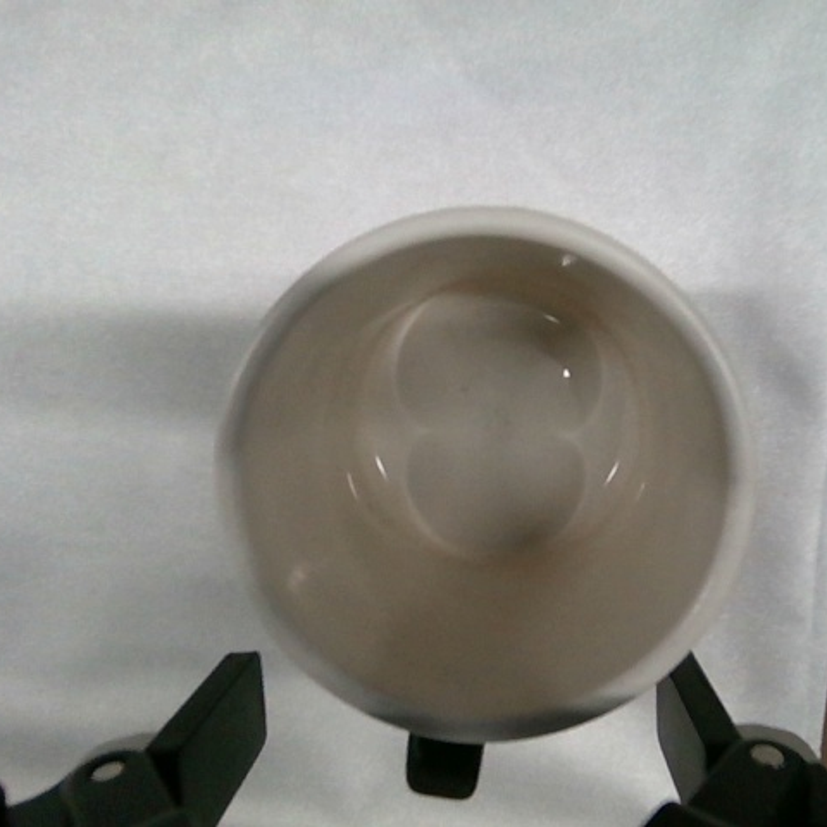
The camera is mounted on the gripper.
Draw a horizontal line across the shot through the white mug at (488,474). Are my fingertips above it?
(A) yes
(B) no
(B)
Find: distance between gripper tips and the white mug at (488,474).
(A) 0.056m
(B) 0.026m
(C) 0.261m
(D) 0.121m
(A)
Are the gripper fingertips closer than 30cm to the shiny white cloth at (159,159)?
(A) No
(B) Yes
(B)
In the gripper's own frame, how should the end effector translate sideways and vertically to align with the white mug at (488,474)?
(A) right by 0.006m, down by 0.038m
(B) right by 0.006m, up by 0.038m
(B)
